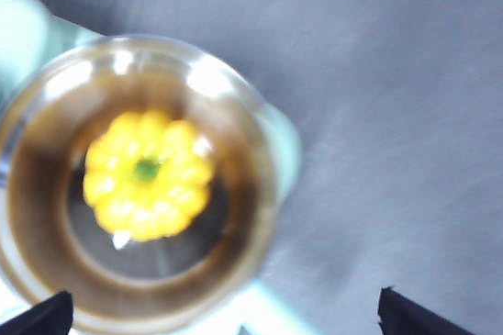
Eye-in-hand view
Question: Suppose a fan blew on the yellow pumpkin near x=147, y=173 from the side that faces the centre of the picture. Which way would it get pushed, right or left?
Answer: left

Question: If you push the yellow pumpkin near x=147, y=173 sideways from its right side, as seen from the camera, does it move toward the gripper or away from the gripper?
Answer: away from the gripper

